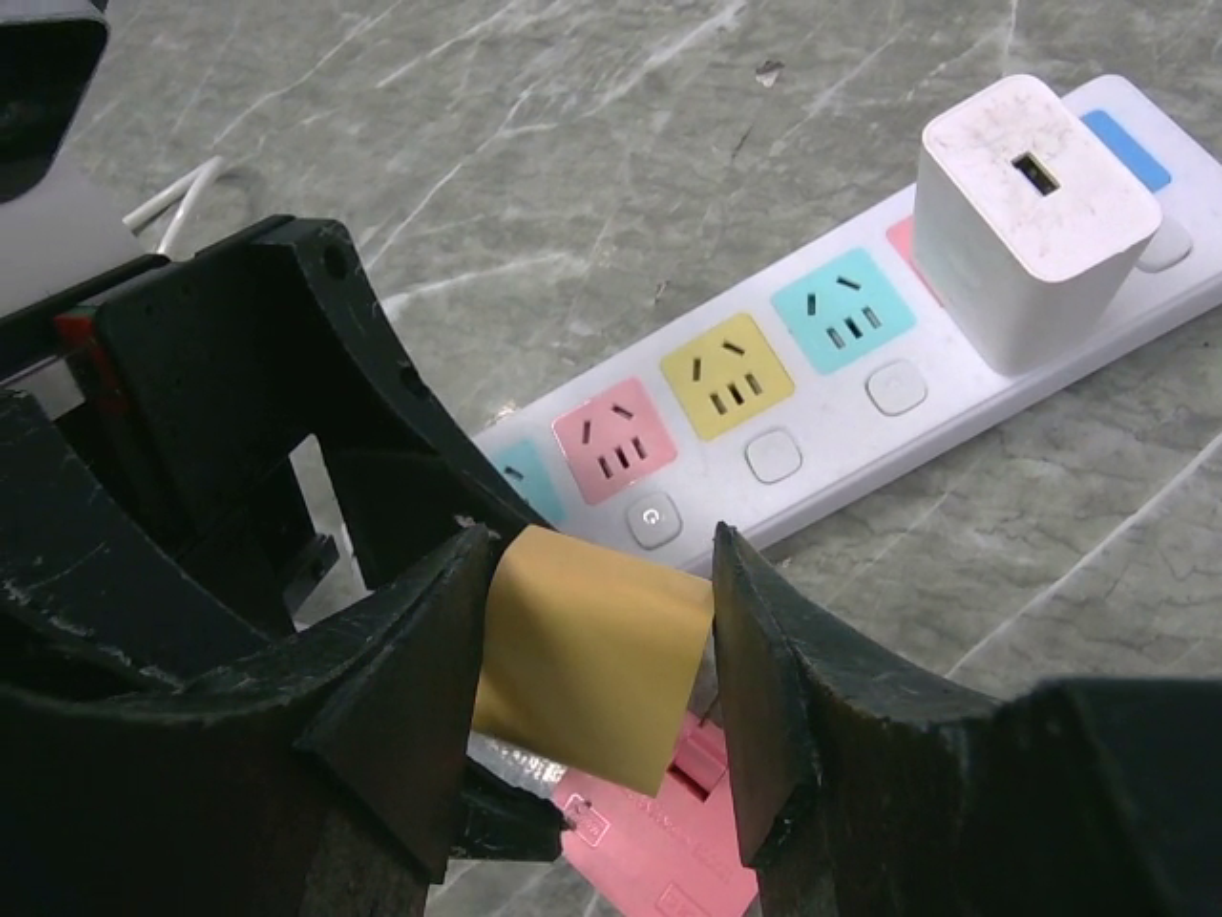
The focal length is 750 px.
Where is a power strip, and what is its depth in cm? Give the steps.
Location: (825, 377)
Edge pixels: (814, 242), (936, 456)
Size in pixels = sqrt((936 - 814)**2 + (456 - 242)**2) = 246 px
Real size ~ 8.0 cm
Depth = focal length * real size / size in pixels = 750 * 8.0 / 246 = 24.4 cm
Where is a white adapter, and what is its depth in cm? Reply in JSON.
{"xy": [1033, 224], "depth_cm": 17.1}
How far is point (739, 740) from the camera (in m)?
0.106
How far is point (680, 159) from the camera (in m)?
0.309
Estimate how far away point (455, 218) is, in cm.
33.4
